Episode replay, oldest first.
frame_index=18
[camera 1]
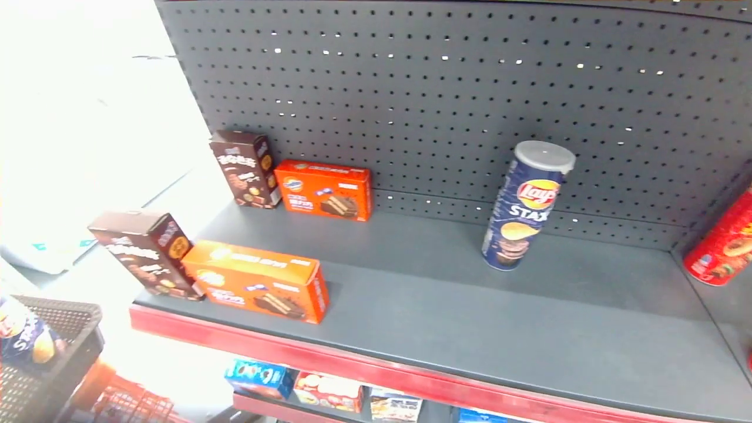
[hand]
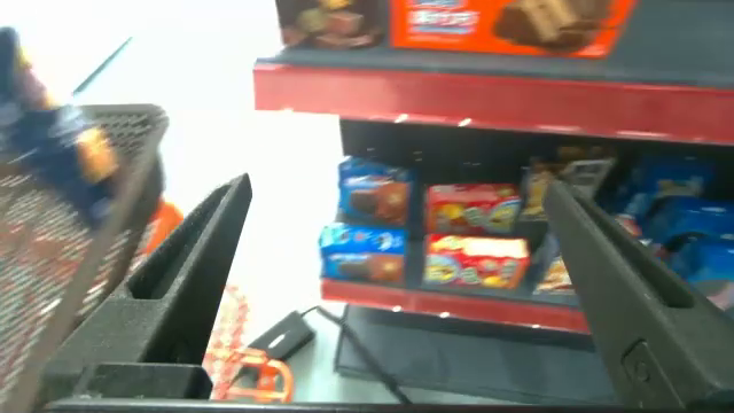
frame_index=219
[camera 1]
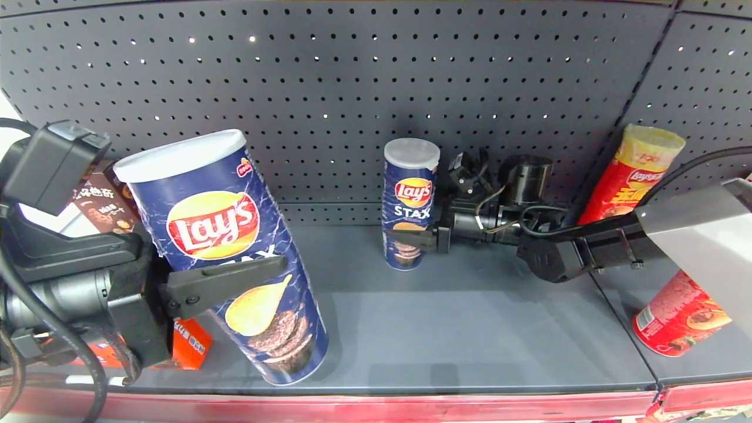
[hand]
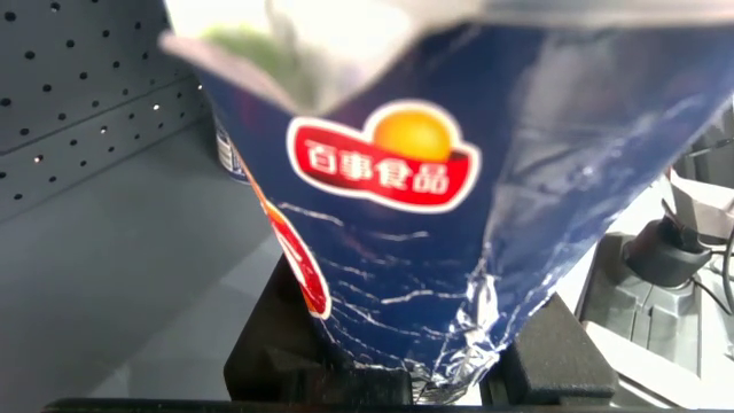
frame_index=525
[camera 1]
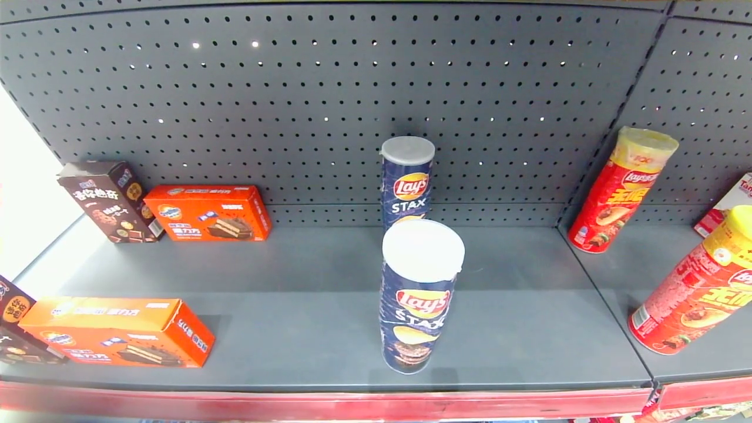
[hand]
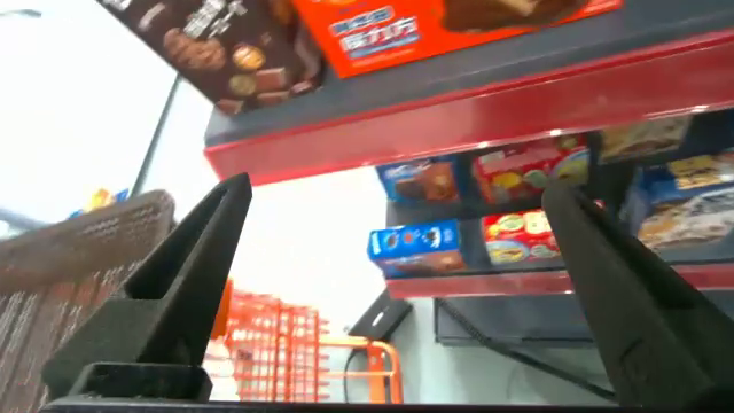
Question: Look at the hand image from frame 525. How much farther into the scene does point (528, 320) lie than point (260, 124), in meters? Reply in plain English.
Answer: By about 0.623 metres.

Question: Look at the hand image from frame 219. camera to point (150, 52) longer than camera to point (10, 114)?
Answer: Yes.

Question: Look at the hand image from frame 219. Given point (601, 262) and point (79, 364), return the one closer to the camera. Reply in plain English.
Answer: Point (79, 364) is the nearer one.

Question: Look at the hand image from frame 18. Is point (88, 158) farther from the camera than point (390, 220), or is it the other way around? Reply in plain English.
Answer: It's point (390, 220).

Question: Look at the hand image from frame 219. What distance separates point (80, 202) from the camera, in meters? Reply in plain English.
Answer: It's 0.305 metres away.

